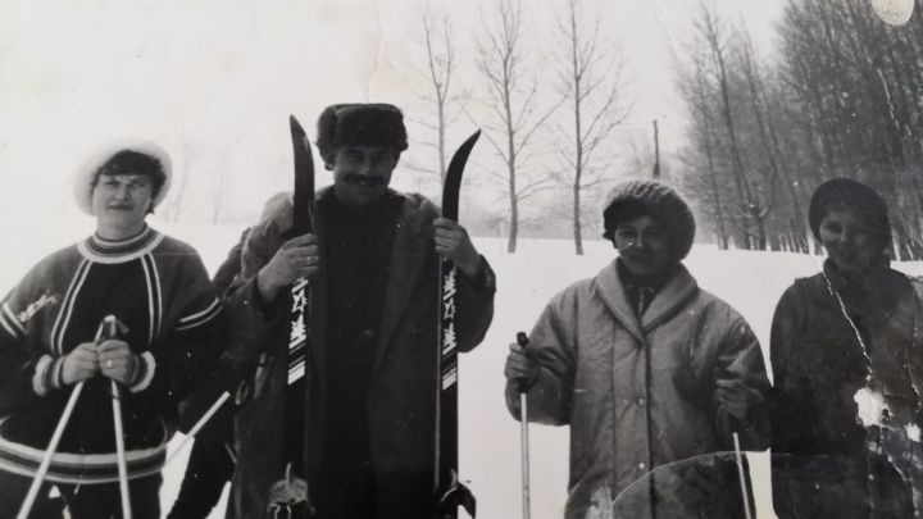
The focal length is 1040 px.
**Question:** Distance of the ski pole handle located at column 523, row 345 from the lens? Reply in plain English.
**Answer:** Roughly 3.11 m from the viewpoint.

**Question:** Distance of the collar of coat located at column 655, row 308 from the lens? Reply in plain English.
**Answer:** Maybe 3.17 m.

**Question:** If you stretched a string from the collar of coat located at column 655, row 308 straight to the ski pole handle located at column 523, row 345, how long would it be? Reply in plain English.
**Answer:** Roughly 0.42 m in a straight line.

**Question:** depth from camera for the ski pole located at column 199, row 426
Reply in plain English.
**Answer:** Close to 3.00 m.

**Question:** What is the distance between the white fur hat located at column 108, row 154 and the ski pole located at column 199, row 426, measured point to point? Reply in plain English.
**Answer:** About 0.86 m apart.

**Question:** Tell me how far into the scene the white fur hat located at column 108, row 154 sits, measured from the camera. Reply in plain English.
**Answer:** Estimated at 3.12 m.

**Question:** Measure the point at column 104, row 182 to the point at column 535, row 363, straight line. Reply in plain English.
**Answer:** They're about 1.39 m apart.

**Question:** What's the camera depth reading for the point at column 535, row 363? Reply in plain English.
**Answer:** I'd say 3.13 m.

